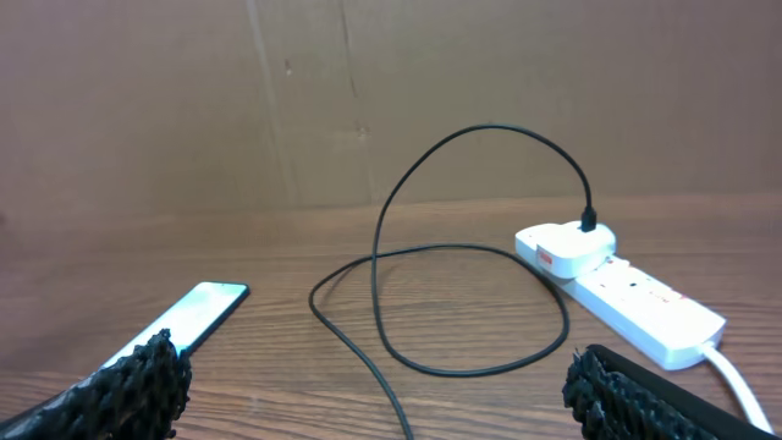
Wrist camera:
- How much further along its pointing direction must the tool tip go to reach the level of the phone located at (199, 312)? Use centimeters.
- 27.8 centimeters
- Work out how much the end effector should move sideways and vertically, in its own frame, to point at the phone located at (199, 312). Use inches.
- left: 8.2 inches and down: 8.0 inches
